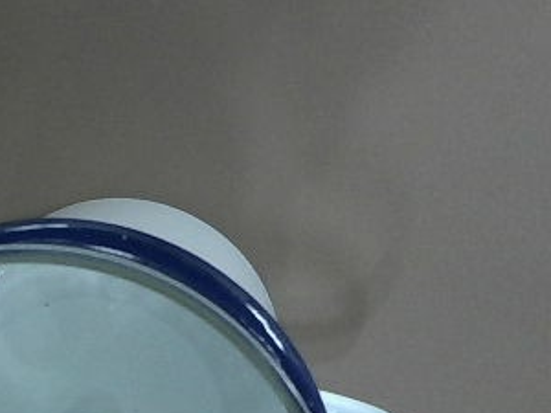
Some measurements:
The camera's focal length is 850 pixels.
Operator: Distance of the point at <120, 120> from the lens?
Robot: roughly 25.7cm
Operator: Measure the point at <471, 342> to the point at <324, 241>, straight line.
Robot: roughly 5.4cm
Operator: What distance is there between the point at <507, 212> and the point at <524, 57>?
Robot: roughly 4.7cm
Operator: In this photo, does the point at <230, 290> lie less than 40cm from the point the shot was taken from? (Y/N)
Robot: Y
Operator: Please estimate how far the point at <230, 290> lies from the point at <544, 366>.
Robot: roughly 13.9cm
